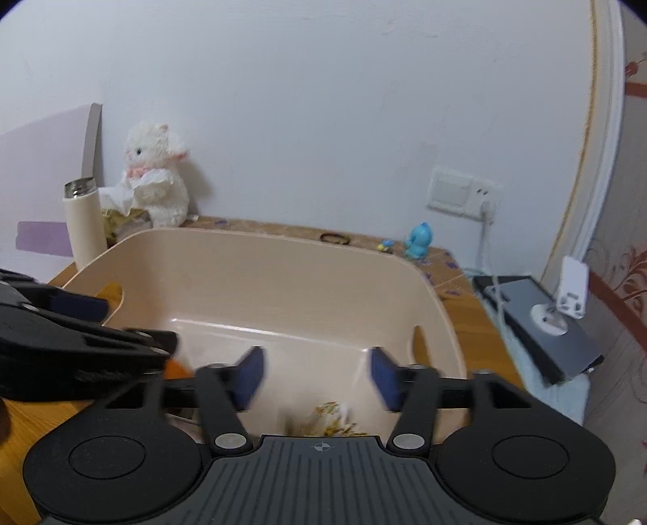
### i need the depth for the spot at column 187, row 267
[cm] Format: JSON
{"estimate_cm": 30.5}

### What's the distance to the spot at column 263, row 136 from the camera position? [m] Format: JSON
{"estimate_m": 0.546}

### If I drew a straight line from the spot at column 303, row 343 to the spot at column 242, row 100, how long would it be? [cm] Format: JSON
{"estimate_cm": 48.5}

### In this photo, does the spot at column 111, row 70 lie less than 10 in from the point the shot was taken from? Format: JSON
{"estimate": false}

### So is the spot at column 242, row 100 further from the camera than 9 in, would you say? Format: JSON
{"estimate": true}

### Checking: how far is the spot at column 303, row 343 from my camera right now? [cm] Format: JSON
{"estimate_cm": 33.2}

